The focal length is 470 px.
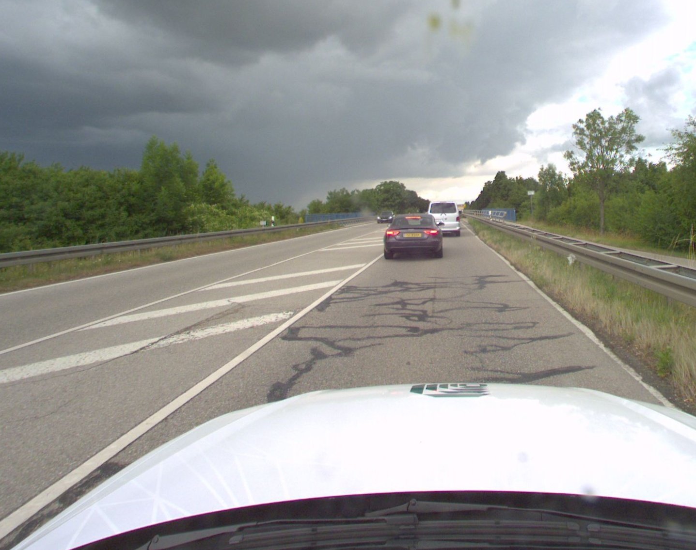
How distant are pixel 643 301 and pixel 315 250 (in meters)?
14.5

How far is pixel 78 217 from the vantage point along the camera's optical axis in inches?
850

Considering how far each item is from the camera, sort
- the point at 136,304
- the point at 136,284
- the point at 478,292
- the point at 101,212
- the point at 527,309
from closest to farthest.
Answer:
the point at 527,309
the point at 478,292
the point at 136,304
the point at 136,284
the point at 101,212

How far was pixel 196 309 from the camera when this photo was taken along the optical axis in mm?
8377

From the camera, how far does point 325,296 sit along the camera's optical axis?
8.84 meters

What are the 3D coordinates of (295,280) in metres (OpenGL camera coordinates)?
(-1.05, -0.07, -11.18)

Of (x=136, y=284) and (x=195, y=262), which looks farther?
(x=195, y=262)

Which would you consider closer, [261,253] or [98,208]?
[261,253]

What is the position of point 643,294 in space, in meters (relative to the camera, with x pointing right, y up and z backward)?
(4.15, -0.31, -6.02)

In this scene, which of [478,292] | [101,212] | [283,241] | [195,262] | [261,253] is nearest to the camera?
[478,292]

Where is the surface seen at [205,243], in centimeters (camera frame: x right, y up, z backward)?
(-560, 143, -2102)

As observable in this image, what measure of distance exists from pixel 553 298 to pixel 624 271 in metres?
1.45

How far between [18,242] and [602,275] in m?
21.4

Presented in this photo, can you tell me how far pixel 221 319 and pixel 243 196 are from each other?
2963 centimetres

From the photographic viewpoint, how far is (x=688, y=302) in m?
4.37

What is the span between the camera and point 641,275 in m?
5.65

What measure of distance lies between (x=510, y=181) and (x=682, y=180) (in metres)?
62.9

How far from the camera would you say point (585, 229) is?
73.4ft

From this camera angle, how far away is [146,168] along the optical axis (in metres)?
23.9

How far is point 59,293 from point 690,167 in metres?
15.4

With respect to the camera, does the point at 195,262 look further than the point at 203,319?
Yes

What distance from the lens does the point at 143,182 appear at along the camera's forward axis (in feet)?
81.4

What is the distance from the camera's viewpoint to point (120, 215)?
22.2 m
